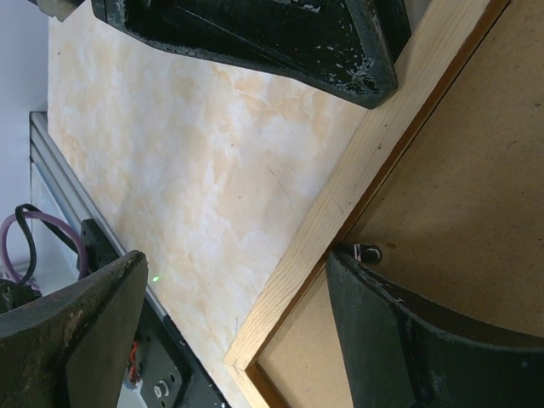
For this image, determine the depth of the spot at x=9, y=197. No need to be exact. 0.51 m
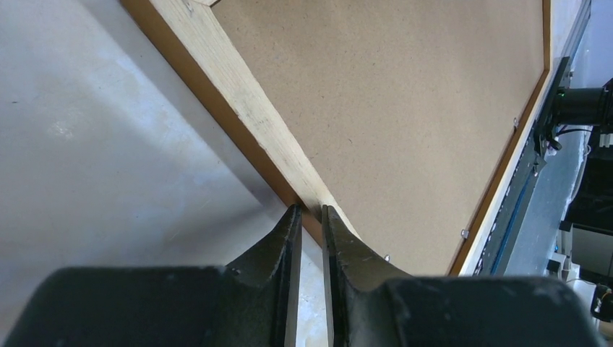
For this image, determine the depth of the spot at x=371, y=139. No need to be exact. 0.19 m
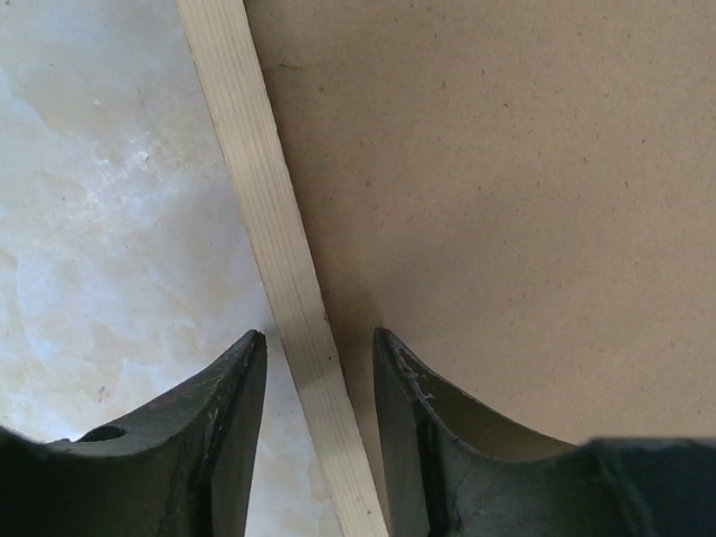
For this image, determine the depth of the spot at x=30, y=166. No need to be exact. 0.13 m
